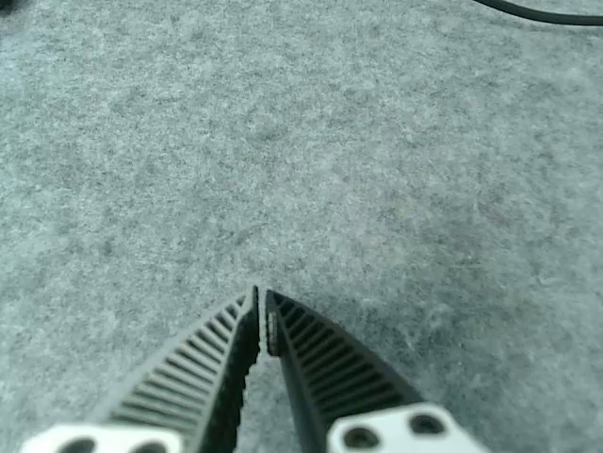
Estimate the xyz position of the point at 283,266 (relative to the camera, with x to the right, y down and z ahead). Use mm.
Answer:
(-4, 16, 151)

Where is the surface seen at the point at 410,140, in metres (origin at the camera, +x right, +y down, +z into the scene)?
(0.044, -0.032, 0.165)

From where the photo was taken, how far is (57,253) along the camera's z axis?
146 millimetres

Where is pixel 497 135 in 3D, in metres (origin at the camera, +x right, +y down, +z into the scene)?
(0.079, -0.034, 0.169)

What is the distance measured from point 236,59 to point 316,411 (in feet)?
0.448

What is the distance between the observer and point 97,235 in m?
0.149

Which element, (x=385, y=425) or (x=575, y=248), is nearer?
(x=385, y=425)

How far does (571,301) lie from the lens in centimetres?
15.8

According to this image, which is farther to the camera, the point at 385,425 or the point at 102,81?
the point at 102,81

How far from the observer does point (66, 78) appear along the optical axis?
0.167 m

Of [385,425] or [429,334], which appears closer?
[385,425]

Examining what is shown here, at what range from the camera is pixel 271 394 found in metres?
0.139

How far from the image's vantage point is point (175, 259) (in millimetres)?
149

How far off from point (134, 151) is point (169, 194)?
0.022 metres

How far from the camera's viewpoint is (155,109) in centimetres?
16.3

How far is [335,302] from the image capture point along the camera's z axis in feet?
0.490

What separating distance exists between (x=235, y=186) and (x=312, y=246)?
0.117 ft

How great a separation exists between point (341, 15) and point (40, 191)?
0.435 feet

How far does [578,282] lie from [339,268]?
0.090m

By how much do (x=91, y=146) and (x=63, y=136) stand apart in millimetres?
12

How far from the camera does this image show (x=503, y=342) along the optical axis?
152 millimetres
